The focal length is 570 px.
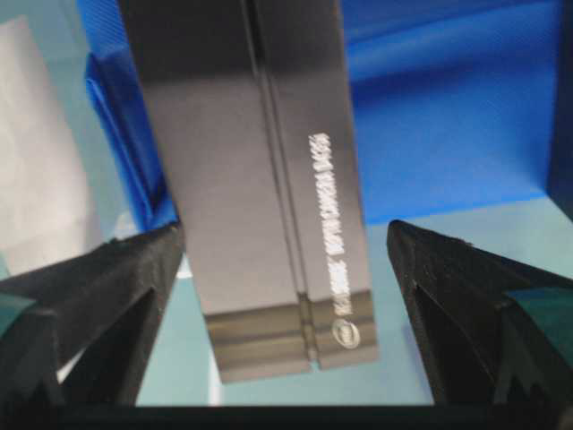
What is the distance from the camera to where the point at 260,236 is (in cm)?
16.7

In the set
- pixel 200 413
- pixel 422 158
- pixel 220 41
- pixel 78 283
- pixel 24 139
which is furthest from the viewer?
pixel 422 158

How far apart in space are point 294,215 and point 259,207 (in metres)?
0.01

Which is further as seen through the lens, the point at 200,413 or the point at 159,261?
the point at 159,261

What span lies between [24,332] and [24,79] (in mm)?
102

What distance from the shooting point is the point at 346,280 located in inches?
6.92

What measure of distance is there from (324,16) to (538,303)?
82mm

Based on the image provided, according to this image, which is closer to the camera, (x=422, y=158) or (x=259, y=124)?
(x=259, y=124)

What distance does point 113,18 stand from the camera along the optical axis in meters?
0.21

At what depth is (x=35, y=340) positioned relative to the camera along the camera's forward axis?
9.0 centimetres

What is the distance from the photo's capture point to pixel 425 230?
0.15 m

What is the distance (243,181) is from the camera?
158mm

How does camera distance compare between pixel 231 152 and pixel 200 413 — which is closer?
pixel 200 413

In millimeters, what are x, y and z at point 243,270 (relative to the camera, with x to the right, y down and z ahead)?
(-10, 18, 172)

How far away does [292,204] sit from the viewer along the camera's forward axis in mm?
163

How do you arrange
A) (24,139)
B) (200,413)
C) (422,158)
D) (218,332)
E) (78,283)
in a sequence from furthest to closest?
(422,158) → (218,332) → (24,139) → (78,283) → (200,413)

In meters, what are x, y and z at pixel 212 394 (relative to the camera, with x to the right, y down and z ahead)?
(-0.040, 0.113, 0.350)

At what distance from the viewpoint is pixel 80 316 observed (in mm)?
102

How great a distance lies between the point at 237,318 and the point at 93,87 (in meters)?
0.10

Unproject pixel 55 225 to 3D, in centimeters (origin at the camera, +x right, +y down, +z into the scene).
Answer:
(-6.7, 0.4, 17.2)

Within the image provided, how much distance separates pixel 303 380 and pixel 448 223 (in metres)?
0.13

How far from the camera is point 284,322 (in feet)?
0.60

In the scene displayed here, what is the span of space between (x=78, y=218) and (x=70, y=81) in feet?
0.27
